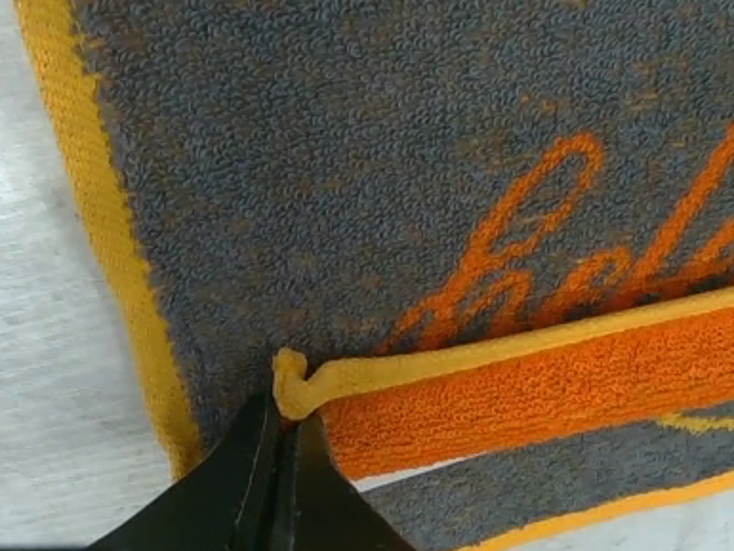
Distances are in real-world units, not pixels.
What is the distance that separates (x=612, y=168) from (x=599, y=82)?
17mm

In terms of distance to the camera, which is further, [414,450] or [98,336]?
[414,450]

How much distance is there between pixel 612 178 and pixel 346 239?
2.05 inches

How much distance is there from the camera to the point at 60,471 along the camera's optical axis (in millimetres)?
153

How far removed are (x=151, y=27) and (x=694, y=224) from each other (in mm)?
111

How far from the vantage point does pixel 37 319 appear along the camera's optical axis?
0.442 feet

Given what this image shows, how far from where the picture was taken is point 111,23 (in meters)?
0.113

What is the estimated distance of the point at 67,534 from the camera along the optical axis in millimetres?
162

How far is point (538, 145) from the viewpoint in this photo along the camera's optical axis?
0.140 metres

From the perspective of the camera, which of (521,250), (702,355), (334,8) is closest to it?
(334,8)

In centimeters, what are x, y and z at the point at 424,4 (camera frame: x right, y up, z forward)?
(0.9, 4.3, 12.3)

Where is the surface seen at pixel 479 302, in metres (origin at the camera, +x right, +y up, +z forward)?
(0.022, -0.006, 0.153)

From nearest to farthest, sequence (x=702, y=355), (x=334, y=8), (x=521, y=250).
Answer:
(x=334, y=8)
(x=521, y=250)
(x=702, y=355)

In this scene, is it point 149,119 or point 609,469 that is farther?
point 609,469

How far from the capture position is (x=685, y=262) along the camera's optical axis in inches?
6.34

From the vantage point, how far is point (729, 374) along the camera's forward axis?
179 mm

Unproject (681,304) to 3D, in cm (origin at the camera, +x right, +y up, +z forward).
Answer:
(6.7, -0.6, 16.5)

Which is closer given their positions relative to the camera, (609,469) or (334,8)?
(334,8)

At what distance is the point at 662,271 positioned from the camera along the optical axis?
0.528ft

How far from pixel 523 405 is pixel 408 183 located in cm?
6.1

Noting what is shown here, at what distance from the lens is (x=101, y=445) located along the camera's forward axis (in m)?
0.152

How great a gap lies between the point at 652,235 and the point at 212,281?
8.8 cm

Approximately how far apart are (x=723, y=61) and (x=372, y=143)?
65 millimetres
